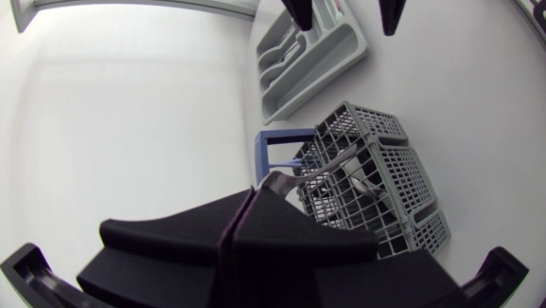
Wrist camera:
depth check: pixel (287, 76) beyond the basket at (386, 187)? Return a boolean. True
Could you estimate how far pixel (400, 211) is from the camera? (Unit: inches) 6.8
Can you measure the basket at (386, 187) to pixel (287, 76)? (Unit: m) 0.392
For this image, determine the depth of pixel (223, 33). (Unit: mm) 1034
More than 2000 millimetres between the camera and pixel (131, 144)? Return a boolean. False
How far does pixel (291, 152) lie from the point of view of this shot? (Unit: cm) 56.4
